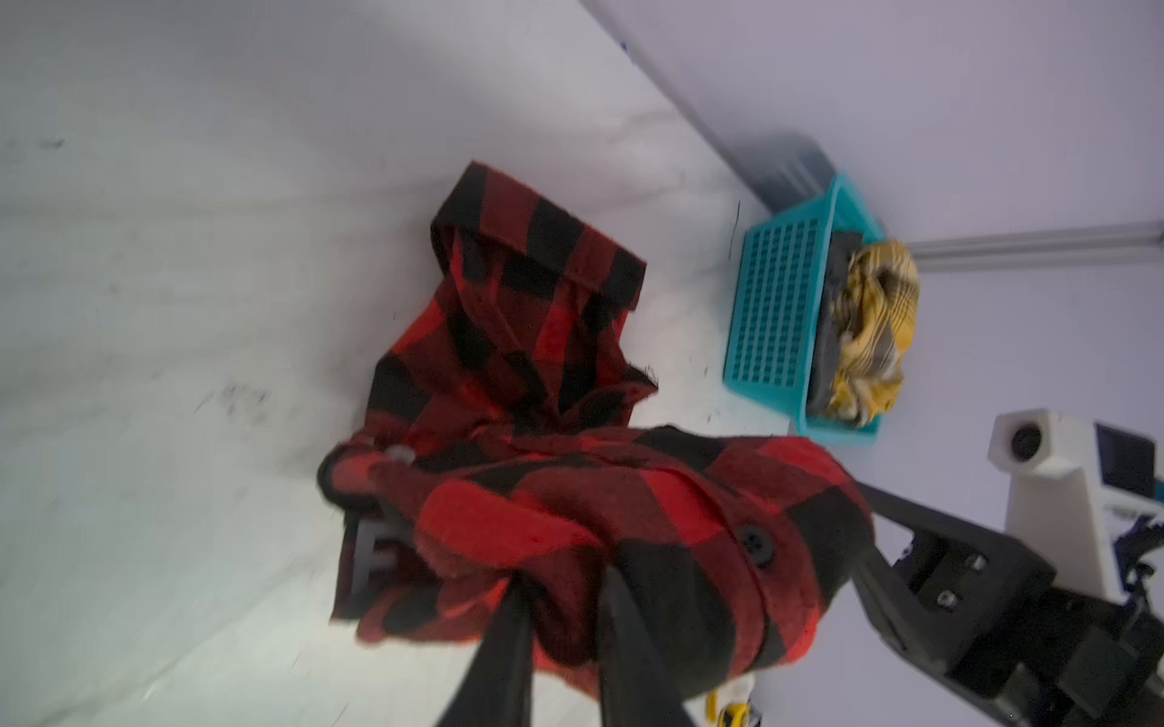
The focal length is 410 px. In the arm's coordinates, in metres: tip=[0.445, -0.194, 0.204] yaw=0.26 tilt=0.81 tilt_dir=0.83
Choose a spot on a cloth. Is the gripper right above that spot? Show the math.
Cloth: pixel (567, 503)
Where the gripper would land: (360, 442)
Gap right in the picture ≈ 0.006 m
Gap up in the picture ≈ 0.017 m (as if seen from straight overhead; perspective puts the point's pixel below the landing spot)
Picture right, in the arm's axes = (cos(yaw), sin(yaw)) = (cos(0.26), sin(0.26)) = (0.966, 0.257)
Picture up, in the arm's axes = (-sin(yaw), cos(yaw)) = (-0.257, 0.966)
Move = gap right · picture right + gap up · picture up = 0.006 · (0.966, 0.257) + 0.017 · (-0.257, 0.966) = (0.001, 0.018) m
Goal = tip + move = (0.445, -0.194) + (0.001, 0.018) = (0.446, -0.176) m
Length of the move = √(0.001² + 0.018²) = 0.018 m
Lined up (within 0.02 m)? 0.018 < 0.02, so yes
